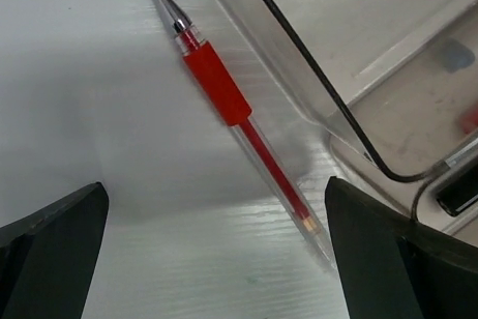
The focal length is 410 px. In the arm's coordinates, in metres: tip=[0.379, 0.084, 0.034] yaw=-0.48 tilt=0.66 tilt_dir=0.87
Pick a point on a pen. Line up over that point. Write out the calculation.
Pen: pixel (201, 58)
Where the gripper would land: (211, 178)
Gap right in the image ≈ -0.004 m
Gap up in the image ≈ 0.046 m
Image right, in the arm's axes = (cos(yaw), sin(yaw)) = (cos(-0.48), sin(-0.48)) = (0.887, -0.462)
Image up, in the arm's axes = (-sin(yaw), cos(yaw)) = (0.462, 0.887)
Move = gap right × image right + gap up × image up = -0.004 × (0.887, -0.462) + 0.046 × (0.462, 0.887) = (0.018, 0.043) m
New position = tip + move = (0.379, 0.084) + (0.018, 0.043) = (0.397, 0.127) m
Length of the move = √(0.018² + 0.043²) = 0.047 m
Lined up before the move (within 0.02 m)? 0.047 ≥ 0.02, so no
